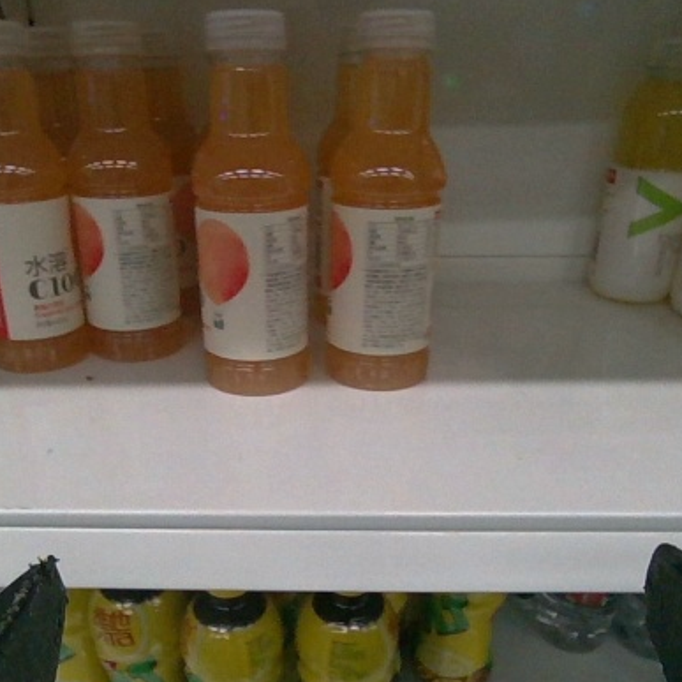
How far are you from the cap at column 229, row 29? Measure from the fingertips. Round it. 13 inches
